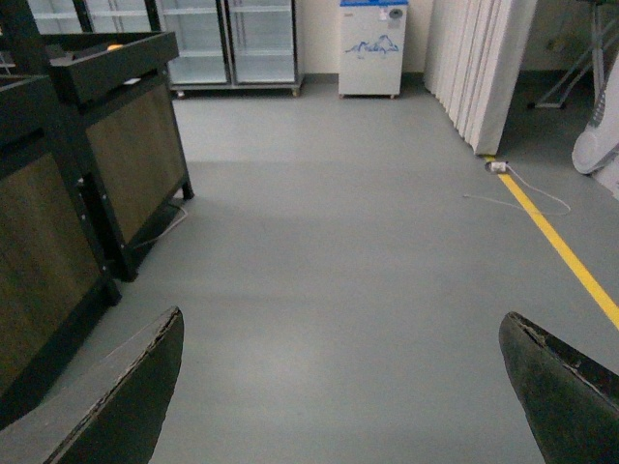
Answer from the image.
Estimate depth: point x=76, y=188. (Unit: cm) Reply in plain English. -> Relative to the camera, point x=76, y=188 sits at a depth of 109.4 cm.
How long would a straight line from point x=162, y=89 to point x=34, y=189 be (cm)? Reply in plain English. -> The actual distance between point x=162, y=89 and point x=34, y=189 is close to 80.7 cm.
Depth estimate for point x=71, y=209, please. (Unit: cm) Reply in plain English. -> The picture puts point x=71, y=209 at a depth of 107.5 cm.
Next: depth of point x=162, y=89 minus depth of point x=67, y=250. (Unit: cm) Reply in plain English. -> The extra depth of point x=162, y=89 over point x=67, y=250 is 52.5 cm.
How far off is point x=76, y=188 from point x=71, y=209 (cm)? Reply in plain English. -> Measured point to point, point x=71, y=209 and point x=76, y=188 are 6.3 cm apart.
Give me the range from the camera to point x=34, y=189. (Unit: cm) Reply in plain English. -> Seen from the camera, point x=34, y=189 lies at a depth of 94.8 cm.
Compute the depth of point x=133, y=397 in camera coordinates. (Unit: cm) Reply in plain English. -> The picture puts point x=133, y=397 at a depth of 7.6 cm.
